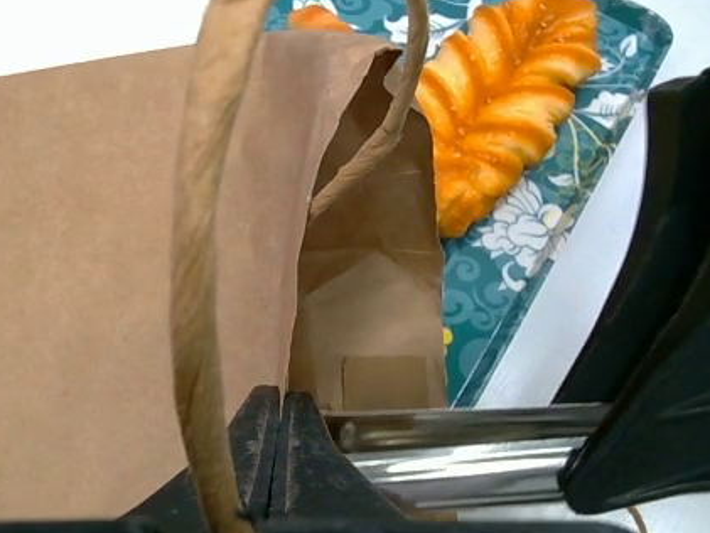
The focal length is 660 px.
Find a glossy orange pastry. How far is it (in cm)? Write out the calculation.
Location: (494, 91)
Endpoints: (443, 44), (549, 150)
Apparent size = √((549 − 443)² + (150 − 44)²) = 150 px
Real size ≈ 9.3 cm
Depth = focal length × real size ÷ apparent size = 660 × 9.3 ÷ 150 = 40.9 cm
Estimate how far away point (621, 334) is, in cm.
19.5
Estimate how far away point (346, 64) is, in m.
0.158
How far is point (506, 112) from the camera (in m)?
0.397
